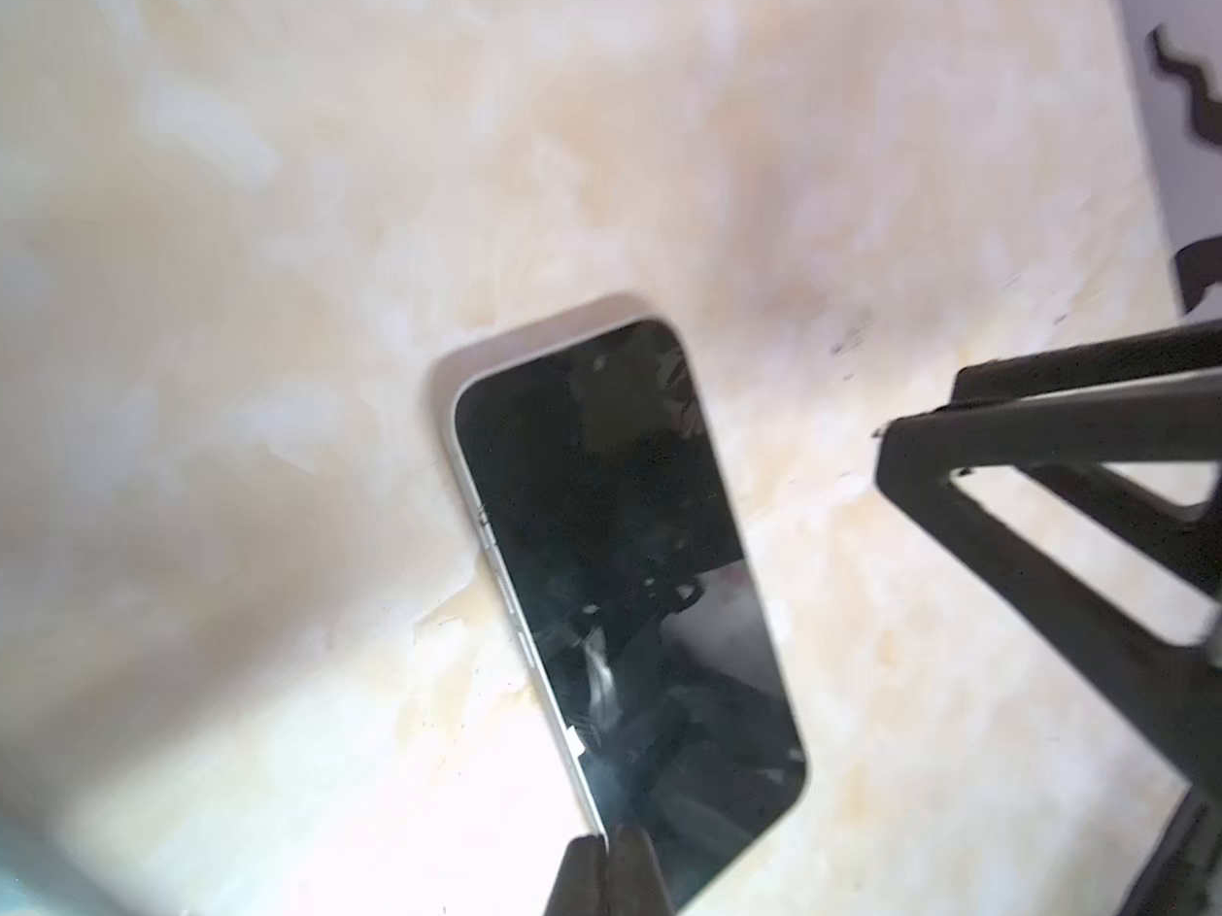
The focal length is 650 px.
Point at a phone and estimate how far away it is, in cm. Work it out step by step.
Pixel: (584, 458)
Endpoints: (539, 324), (732, 859)
Apparent size = √((732 − 539)² + (859 − 324)²) = 569 px
True size ≈ 15.2 cm
Distance = focal length × true size ÷ apparent size = 650 × 15.2 ÷ 569 = 17.4 cm
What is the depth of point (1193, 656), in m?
0.107
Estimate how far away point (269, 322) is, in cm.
13.7
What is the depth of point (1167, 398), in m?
0.104
